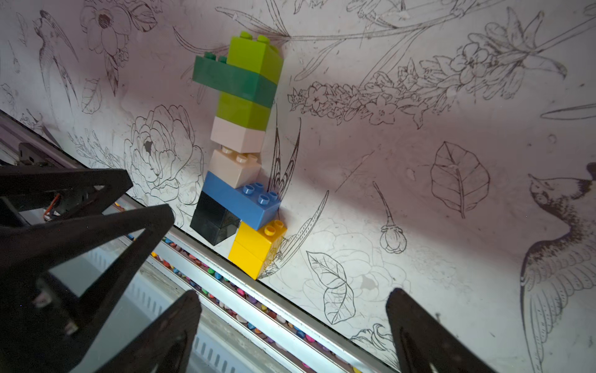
The point at (x=244, y=115) and the point at (x=309, y=345): which of them is farther from the lens? Answer: Of the point at (x=244, y=115) and the point at (x=309, y=345), the more distant from the viewpoint is the point at (x=309, y=345).
please estimate depth for the point at (x=178, y=91)
Measure in cm. Answer: The estimated depth of the point at (x=178, y=91) from the camera is 22.6 cm.
Guess how far the point at (x=485, y=62) is from the lens. Measure in cm. Answer: From where the picture was taken, the point at (x=485, y=62) is about 13.1 cm away.
